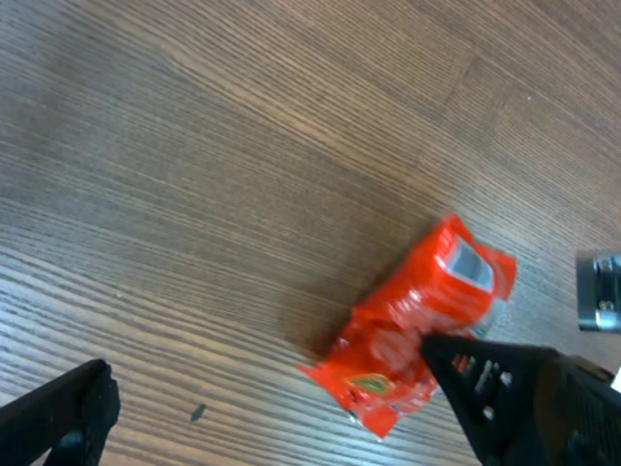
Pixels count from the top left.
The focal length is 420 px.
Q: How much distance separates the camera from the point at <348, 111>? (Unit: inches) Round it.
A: About 10 in.
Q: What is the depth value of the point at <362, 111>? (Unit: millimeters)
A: About 253 mm.
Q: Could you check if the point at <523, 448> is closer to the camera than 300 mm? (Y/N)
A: Y.
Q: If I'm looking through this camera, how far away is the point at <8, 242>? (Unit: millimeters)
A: About 224 mm.
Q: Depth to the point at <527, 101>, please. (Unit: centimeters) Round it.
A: About 28 cm.
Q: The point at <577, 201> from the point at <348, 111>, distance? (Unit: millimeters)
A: About 195 mm.
